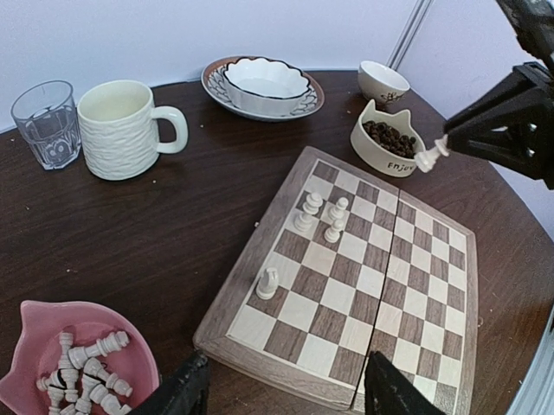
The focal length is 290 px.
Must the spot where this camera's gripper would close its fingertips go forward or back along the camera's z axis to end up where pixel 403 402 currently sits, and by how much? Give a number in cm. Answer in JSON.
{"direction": "back", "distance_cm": 3.4}

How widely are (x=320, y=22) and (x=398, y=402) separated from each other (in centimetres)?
67.2

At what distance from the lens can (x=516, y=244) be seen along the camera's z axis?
436mm

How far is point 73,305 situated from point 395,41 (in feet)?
3.02

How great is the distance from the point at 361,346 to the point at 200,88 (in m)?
0.46

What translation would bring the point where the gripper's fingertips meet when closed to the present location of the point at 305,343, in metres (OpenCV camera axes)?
(0.017, 0.056, 0.139)

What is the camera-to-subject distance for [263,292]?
24.2 cm

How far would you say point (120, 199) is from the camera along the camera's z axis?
0.976 feet

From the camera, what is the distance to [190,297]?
25.6 cm

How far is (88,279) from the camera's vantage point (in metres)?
0.24

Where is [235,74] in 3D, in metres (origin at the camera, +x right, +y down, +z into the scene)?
(-0.082, -0.232, 0.435)

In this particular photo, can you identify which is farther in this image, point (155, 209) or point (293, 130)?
point (293, 130)

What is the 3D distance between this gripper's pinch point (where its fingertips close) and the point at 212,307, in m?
0.15

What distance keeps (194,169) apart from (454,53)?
73.5 cm

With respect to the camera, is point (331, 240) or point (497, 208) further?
point (497, 208)

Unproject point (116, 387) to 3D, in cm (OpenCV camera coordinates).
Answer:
(-13.1, 13.3, 17.3)

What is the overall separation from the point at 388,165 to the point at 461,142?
24.6 centimetres

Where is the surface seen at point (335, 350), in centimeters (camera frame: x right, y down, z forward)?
(4.4, 11.7, 23.4)

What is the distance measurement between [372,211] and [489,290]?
0.23m

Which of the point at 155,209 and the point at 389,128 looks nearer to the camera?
the point at 155,209

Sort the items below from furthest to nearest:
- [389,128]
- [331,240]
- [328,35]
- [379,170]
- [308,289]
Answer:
1. [328,35]
2. [389,128]
3. [379,170]
4. [331,240]
5. [308,289]

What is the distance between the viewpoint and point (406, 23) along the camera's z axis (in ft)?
2.17

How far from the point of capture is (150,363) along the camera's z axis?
0.588 feet

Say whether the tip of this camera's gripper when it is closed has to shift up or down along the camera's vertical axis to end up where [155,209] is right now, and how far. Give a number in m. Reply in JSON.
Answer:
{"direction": "up", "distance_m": 0.060}

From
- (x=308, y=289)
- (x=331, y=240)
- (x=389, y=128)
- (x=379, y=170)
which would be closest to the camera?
(x=308, y=289)

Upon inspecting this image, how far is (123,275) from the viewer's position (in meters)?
0.25

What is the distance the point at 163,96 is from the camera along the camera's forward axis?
1.393 feet
